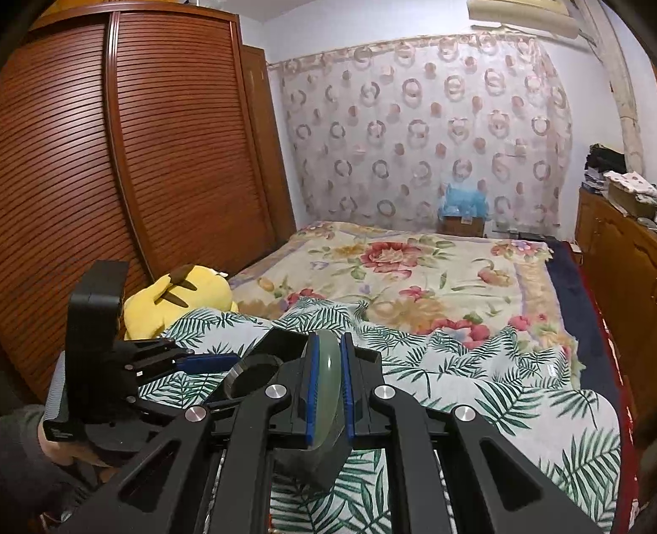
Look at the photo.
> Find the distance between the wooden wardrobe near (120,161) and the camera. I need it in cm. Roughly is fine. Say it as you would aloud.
Sixty-three centimetres.
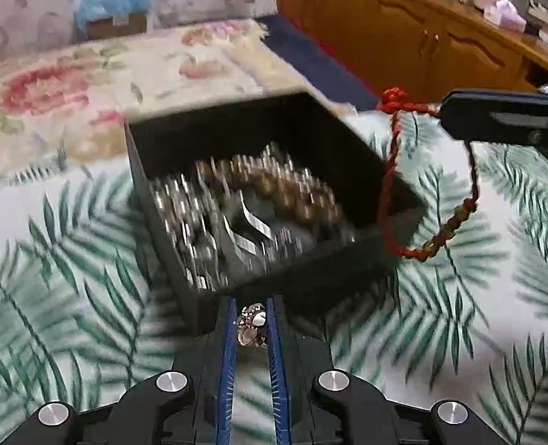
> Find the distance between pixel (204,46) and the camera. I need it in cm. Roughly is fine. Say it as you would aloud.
One hundred thirteen centimetres.
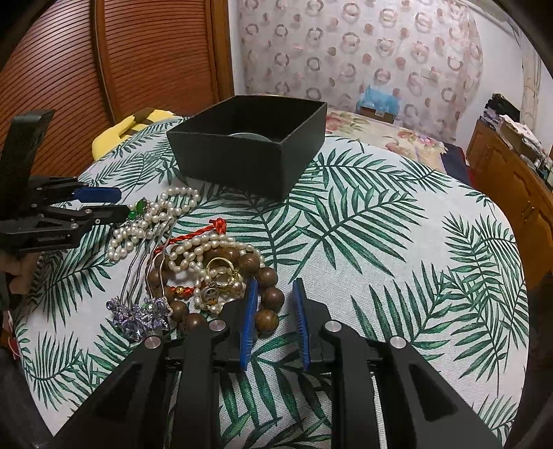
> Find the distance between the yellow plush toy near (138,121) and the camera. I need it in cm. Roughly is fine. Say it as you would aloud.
Fifty-five centimetres.
